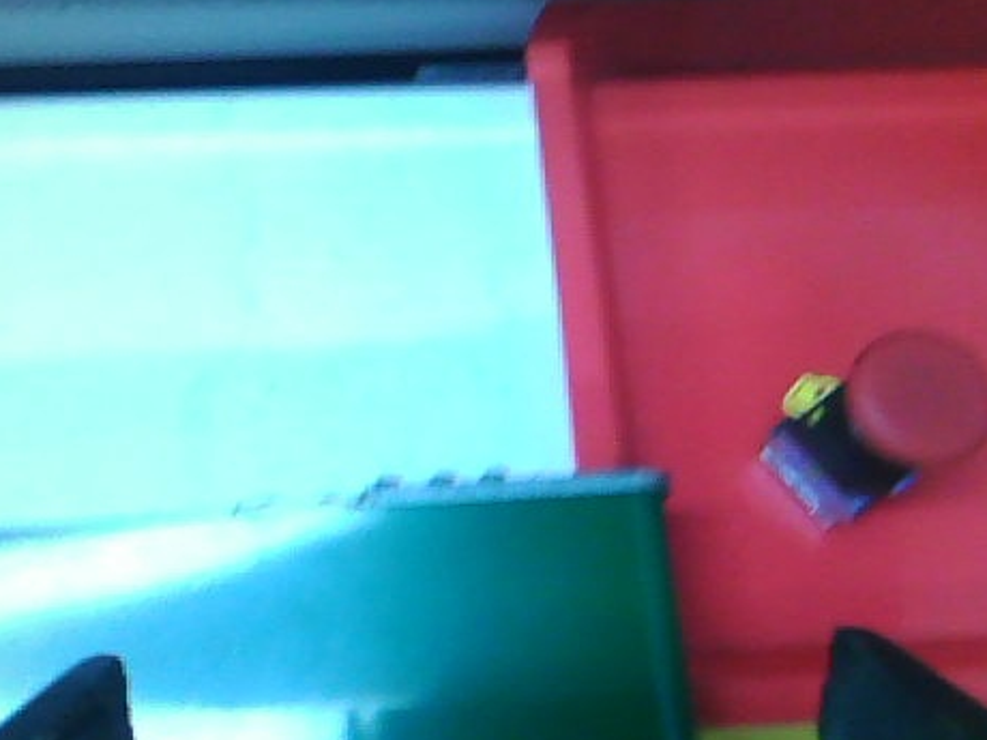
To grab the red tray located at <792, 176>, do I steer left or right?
right

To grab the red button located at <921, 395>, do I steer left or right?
right

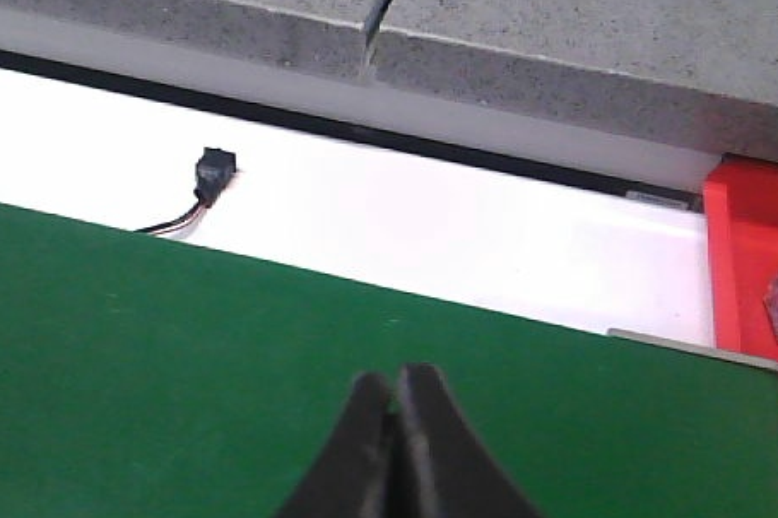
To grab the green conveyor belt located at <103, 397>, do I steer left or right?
left

